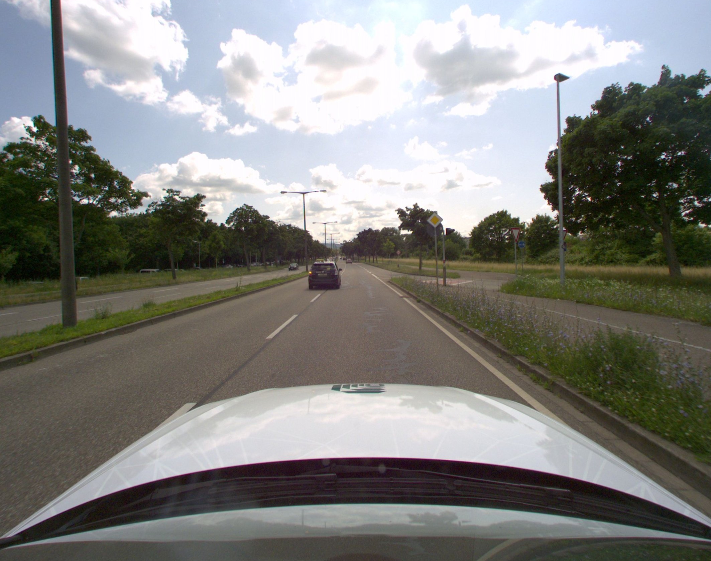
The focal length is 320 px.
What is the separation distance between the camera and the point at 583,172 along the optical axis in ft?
55.4

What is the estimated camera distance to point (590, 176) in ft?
60.4

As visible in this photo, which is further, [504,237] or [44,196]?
[504,237]

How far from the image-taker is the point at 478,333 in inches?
251

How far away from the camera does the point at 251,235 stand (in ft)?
192

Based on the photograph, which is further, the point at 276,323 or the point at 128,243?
the point at 128,243

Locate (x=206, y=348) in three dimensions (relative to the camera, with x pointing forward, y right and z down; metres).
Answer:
(5.99, -2.74, 1.21)

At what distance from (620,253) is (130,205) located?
59.8 m

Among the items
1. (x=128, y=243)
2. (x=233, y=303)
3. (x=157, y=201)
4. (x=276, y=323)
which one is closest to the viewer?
(x=276, y=323)

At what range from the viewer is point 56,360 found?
5344 millimetres

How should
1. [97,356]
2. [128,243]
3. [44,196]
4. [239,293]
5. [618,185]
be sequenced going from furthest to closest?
[128,243], [44,196], [618,185], [239,293], [97,356]

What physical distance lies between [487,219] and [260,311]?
67253 millimetres

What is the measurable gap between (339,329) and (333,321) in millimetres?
977

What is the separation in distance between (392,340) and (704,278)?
1953 cm

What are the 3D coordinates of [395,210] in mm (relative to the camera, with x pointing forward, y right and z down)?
(39542, 4868, -8497)

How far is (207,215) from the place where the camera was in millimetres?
32848

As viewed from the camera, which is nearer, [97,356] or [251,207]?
[97,356]

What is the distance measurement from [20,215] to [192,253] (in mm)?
58174

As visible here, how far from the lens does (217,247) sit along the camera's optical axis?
4277 cm

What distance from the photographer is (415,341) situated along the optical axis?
246 inches

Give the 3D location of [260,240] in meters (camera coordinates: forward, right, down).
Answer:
(59.30, -17.53, -7.42)

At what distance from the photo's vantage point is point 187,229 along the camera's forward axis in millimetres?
33421

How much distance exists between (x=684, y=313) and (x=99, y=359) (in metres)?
11.0
